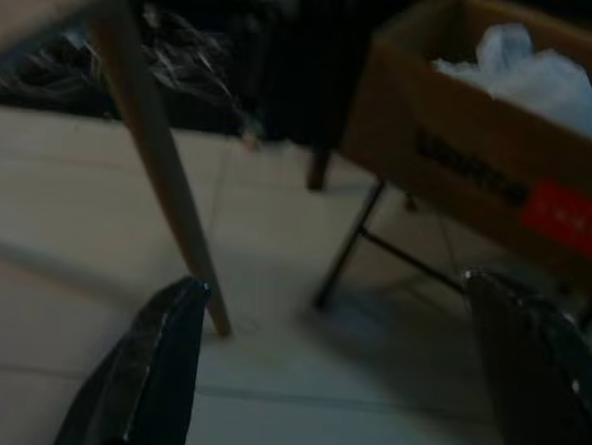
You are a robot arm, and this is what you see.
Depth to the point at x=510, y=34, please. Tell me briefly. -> Estimated at 68.2 centimetres.
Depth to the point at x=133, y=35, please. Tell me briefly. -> Estimated at 48.8 centimetres.
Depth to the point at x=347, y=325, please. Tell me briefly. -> Estimated at 96.4 centimetres.
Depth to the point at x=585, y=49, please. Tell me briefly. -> Estimated at 78.9 centimetres.
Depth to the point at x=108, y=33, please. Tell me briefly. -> Estimated at 46.1 centimetres.
